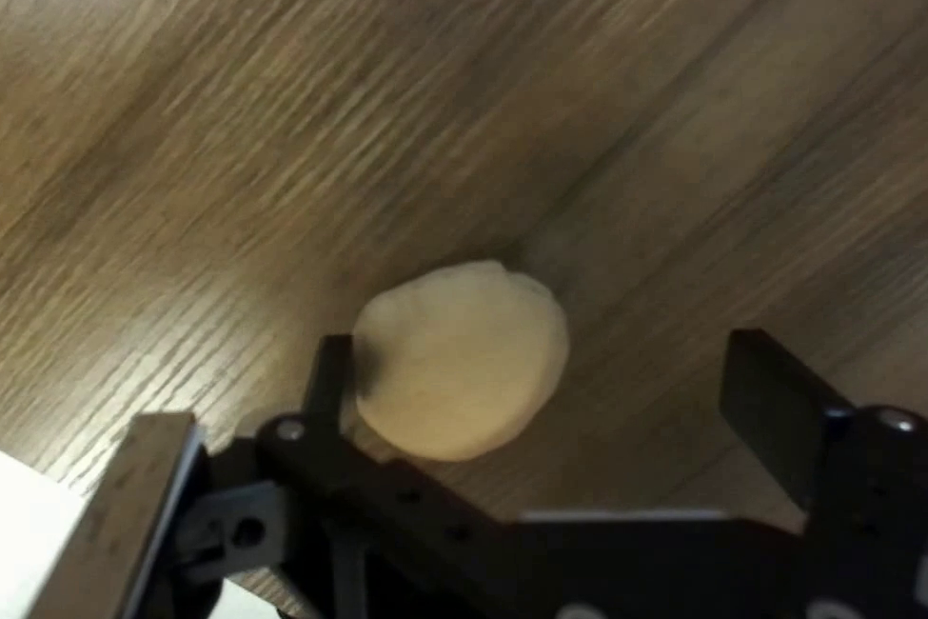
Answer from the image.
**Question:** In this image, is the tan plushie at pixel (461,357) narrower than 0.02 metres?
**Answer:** no

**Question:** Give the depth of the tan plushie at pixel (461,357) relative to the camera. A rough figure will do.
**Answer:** approximately 0.15 metres

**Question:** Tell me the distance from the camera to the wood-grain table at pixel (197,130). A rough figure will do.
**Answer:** approximately 0.15 metres

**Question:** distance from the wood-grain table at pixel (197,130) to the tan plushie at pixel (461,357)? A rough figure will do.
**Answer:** approximately 0.08 metres

